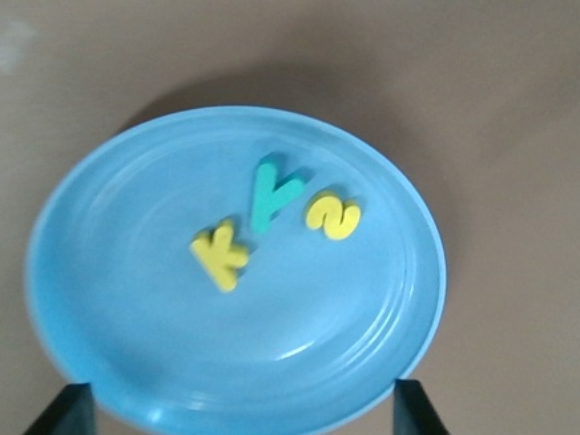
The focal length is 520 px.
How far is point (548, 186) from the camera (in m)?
0.25
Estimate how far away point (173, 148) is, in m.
0.23
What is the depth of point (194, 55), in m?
0.22
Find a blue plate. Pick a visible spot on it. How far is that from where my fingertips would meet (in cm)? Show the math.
Where the fingertips would meet: pixel (245, 392), depth ~ 16.4 cm
Blue plate: pixel (272, 361), depth ~ 28.6 cm
Forward = object depth - fingertip depth = 28.6 - 16.4 = 12.2 cm
Right of the fingertips ~ 0.7 cm
Down from the fingertips ~ 2.9 cm
Total distance = sqrt(forward**2 + right**2 + down**2) = sqrt(12.2**2 + 0.7**2 + 2.9**2) = 12.6 cm
